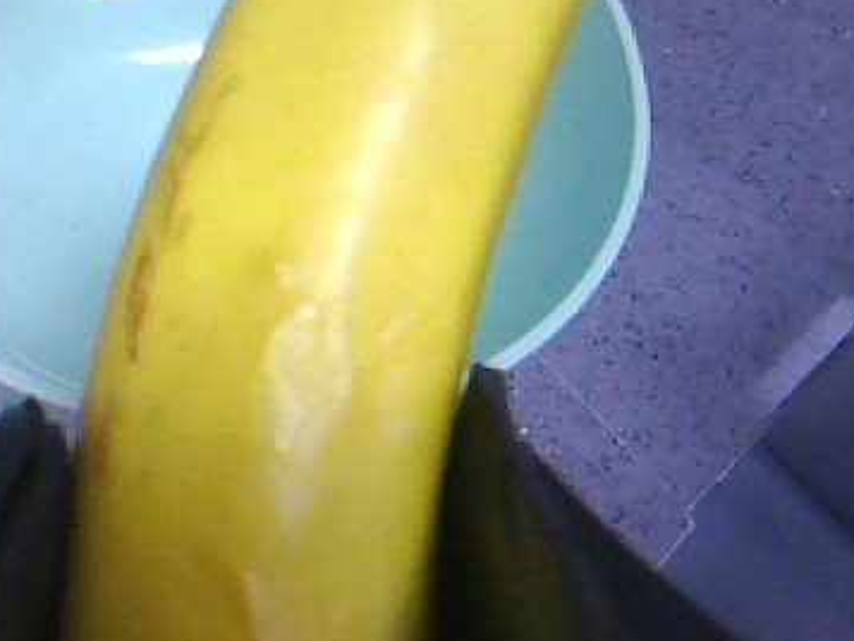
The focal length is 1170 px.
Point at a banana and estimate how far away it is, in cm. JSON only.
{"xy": [271, 391], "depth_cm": 10.4}
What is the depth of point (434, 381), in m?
0.111
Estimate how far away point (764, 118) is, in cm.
39.9
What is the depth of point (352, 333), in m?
0.106
